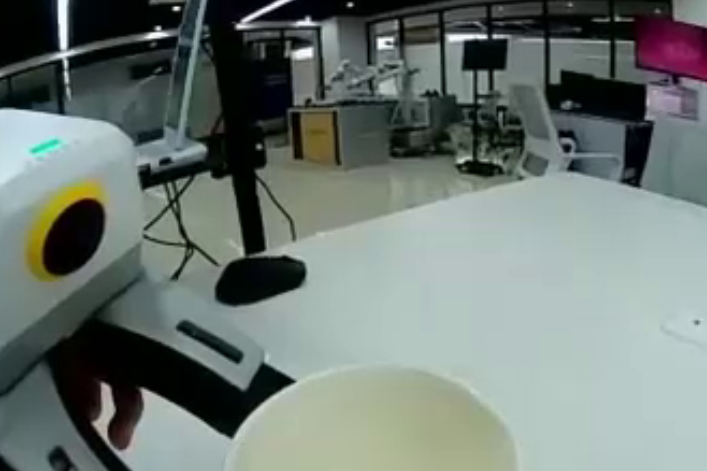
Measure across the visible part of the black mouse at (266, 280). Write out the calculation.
True span ≈ 9.4 cm
Opposite edges: (218, 280), (304, 280)
Apparent span = 304 - 218 = 86 px
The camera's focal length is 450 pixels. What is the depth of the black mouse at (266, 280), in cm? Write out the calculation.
Depth = focal length · true span / apparent span = 450 · 9.4 / 86 = 49.2 cm
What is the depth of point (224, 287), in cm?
46.4
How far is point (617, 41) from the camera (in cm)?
415.6
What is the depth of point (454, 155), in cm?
516.9
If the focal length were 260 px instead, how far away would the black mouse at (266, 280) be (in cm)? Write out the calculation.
Depth = focal length · true span / apparent span = 260 · 9.4 / 86 = 28.4 cm
